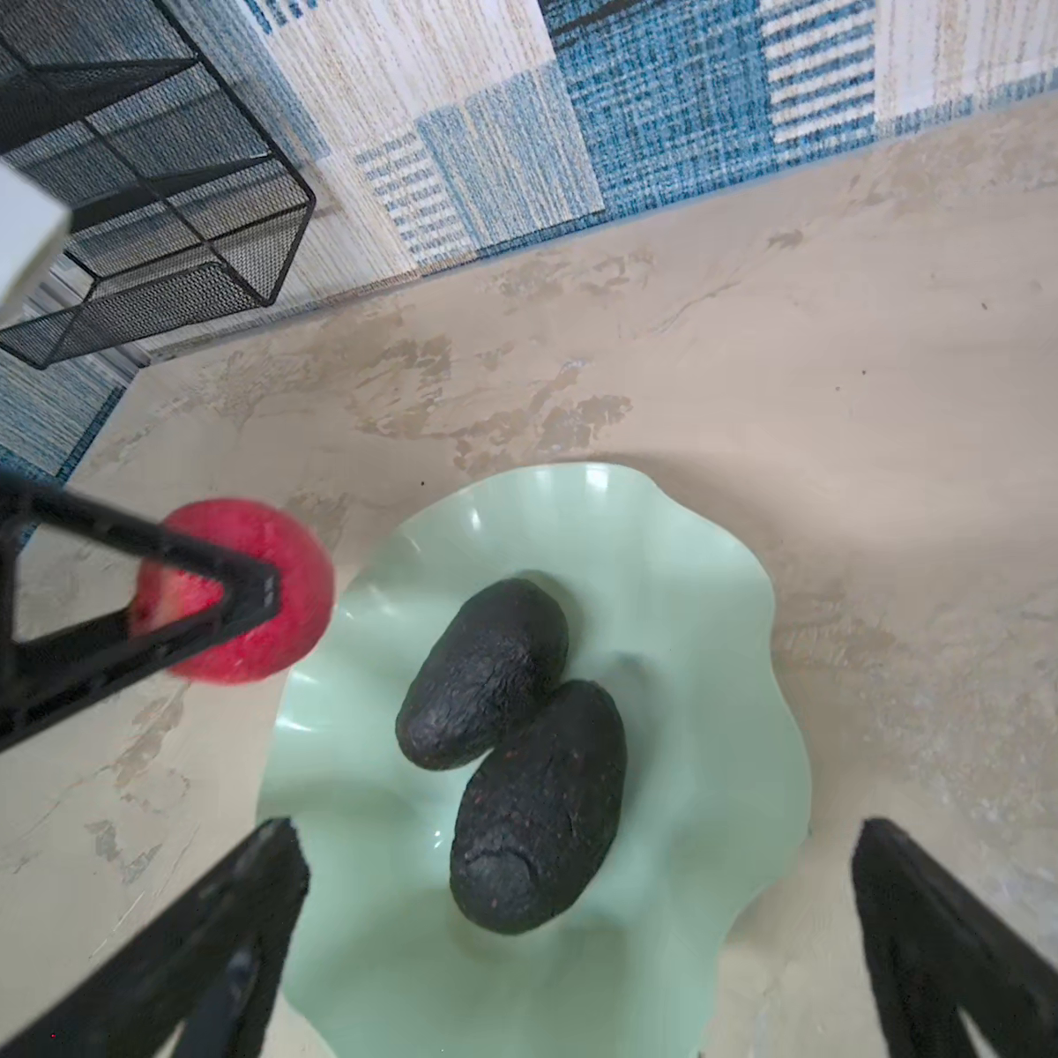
Prompt: Find the distance between the fruit bowl @ (x=401, y=979) and the avocado @ (x=542, y=799). I need it in centimeters. Digits only.
Response: 8.0

Prompt: Quick one: depth of the red apple? I need it in centimeters. Digits only.
Response: 18.9

Prompt: Width of the avocado @ (x=542, y=799) greater than 9 cm? Answer yes or no.
Response: no

